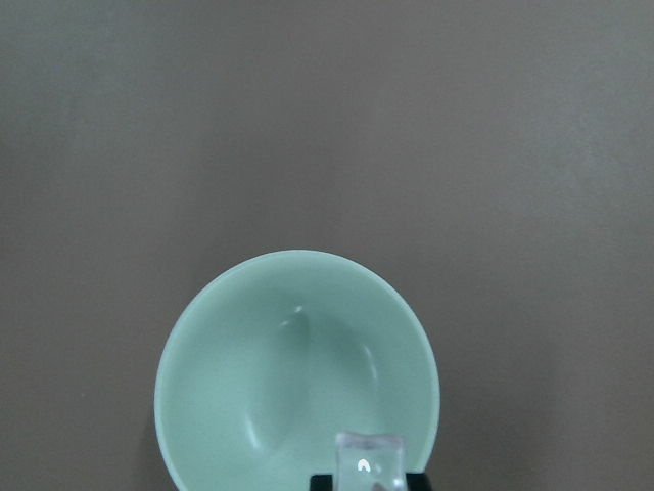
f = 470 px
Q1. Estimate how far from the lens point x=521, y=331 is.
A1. Roughly 0.27 meters

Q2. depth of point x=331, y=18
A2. Roughly 0.35 meters

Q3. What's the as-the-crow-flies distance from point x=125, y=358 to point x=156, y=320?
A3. Roughly 0.03 meters

